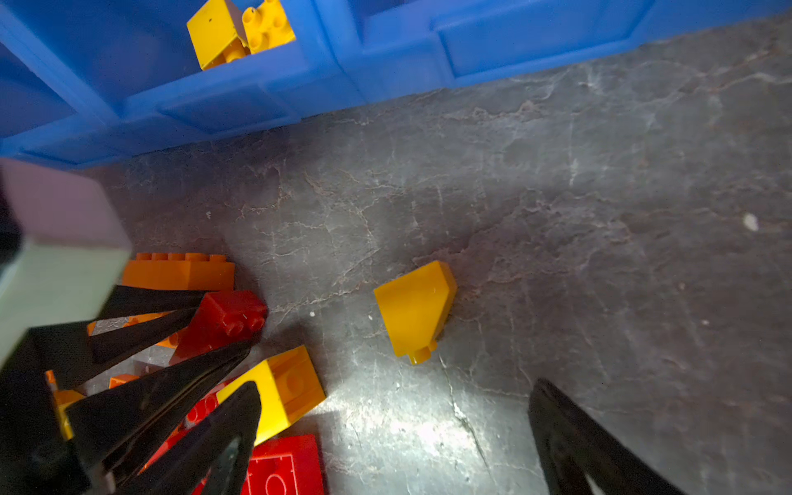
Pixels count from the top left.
Tell me whether the hand should shift up or down, as the wrist camera sees it, to point at the yellow cube at pixel <215, 28>.
Up
Tell me whether the hand should shift up or down, as the wrist camera sees it, to point at the yellow lego at pixel <413, 300>.
Up
Before grasping the yellow cube at pixel <215, 28>, should you move the gripper right? Reply YES or NO.
NO
In which direction and by how much should the end effector translate sideways to align with the yellow lego at pixel <413, 300>?
0.011m to the right
At what distance from the camera does the yellow cube at pixel <215, 28> appear?
0.172m
